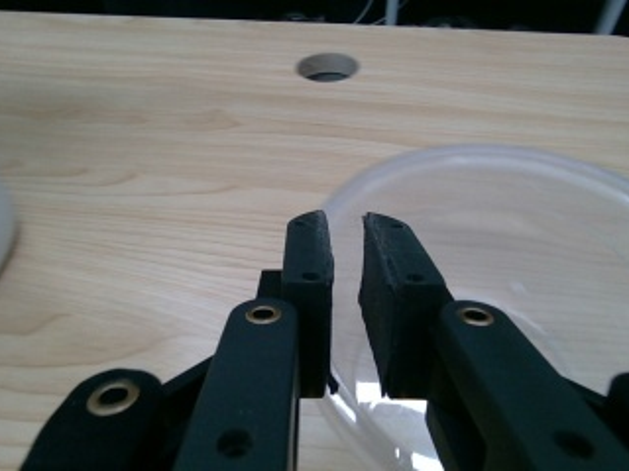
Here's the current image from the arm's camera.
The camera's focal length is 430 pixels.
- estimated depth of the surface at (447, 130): 10.8 inches
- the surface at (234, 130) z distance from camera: 11.1 inches
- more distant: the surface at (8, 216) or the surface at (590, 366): The surface at (8, 216)
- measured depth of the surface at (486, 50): 13.6 inches
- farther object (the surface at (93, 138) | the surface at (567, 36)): The surface at (567, 36)
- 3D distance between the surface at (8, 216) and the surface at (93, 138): 3.5 inches
